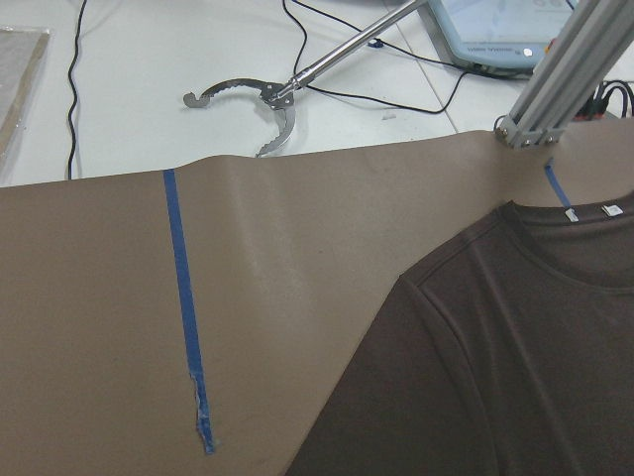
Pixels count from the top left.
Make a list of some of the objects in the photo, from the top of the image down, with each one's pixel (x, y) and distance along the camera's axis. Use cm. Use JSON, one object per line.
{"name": "clear plastic bag", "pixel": [22, 50], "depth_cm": 63.0}
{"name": "blue tape strip", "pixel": [550, 175], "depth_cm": 50.9}
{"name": "dark brown t-shirt", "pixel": [508, 348], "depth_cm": 39.4}
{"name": "blue tape strip", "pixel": [193, 353], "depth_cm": 35.4}

